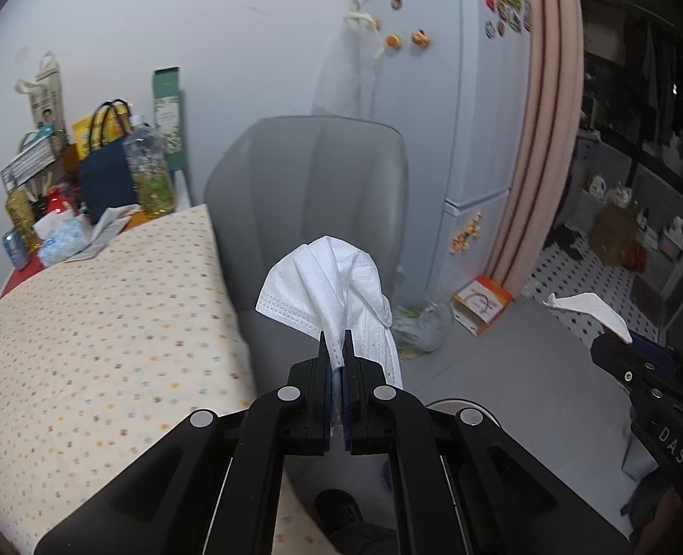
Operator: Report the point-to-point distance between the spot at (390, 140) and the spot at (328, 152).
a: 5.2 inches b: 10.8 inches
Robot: a: 5.2 inches
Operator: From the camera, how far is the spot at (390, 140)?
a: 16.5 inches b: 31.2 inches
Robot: a: 16.5 inches
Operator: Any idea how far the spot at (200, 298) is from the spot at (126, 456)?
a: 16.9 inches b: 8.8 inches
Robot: b: 8.8 inches
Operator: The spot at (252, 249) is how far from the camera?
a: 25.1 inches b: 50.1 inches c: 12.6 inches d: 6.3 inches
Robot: a: 25.1 inches
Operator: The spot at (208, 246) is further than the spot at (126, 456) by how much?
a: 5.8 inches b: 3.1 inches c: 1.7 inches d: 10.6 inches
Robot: d: 10.6 inches
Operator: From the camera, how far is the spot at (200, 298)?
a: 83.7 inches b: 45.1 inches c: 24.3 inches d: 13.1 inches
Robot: d: 13.1 inches
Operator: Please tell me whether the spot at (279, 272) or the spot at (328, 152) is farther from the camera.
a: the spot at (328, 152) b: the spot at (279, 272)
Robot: a: the spot at (328, 152)
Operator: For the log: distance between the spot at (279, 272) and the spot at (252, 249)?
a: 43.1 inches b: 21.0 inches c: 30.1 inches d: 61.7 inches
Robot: b: 21.0 inches
